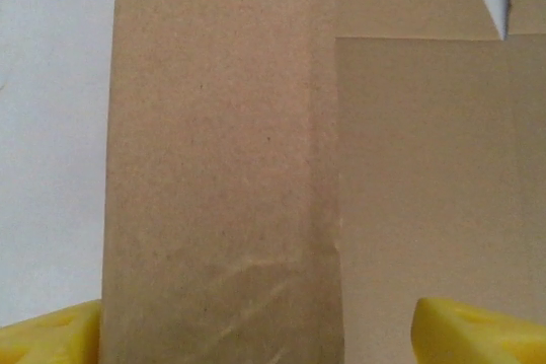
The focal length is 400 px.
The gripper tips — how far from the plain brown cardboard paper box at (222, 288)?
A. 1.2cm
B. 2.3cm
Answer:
B
